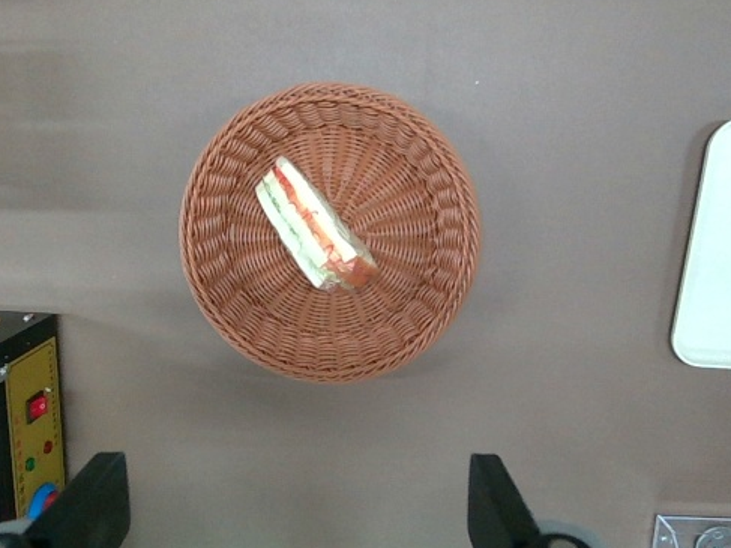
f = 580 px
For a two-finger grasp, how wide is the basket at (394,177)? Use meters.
0.29 m

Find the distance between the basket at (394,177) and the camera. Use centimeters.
59 cm

